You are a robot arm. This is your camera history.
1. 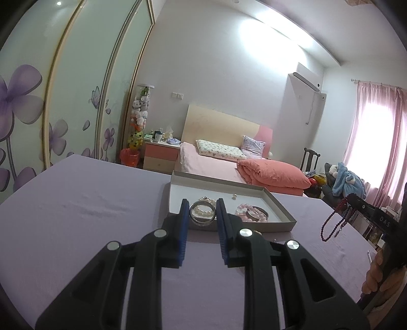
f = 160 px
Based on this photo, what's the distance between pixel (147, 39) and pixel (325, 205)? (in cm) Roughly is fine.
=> about 275cm
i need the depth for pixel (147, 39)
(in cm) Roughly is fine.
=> about 165cm
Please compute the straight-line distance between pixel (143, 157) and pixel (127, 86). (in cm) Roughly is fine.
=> about 102cm
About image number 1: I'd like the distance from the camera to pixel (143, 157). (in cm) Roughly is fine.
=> about 204cm
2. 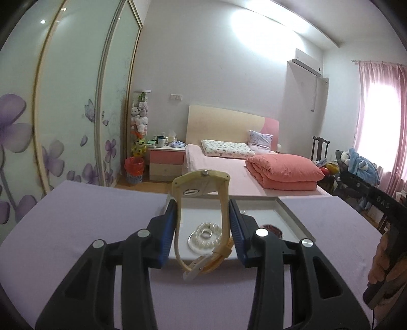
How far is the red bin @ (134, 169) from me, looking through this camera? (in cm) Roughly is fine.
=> about 179cm
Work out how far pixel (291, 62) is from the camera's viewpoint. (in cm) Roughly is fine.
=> about 196cm
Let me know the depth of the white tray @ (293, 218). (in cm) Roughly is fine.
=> about 35cm
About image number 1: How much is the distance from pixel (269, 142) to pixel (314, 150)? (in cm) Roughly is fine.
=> about 118cm
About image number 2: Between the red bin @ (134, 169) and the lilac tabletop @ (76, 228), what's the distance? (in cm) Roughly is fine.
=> about 166cm
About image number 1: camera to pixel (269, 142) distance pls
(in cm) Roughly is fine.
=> about 250cm
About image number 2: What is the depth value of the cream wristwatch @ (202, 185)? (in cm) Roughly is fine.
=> about 12cm
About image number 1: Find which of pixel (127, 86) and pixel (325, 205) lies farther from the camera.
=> pixel (127, 86)
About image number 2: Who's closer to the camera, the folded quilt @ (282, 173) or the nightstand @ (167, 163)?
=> the folded quilt
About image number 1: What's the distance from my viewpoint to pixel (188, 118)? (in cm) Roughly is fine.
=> about 217cm
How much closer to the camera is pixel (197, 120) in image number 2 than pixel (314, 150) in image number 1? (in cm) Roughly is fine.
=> 51cm
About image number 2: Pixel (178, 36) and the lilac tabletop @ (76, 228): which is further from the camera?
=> pixel (178, 36)
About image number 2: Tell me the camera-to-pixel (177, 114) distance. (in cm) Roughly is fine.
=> about 210cm
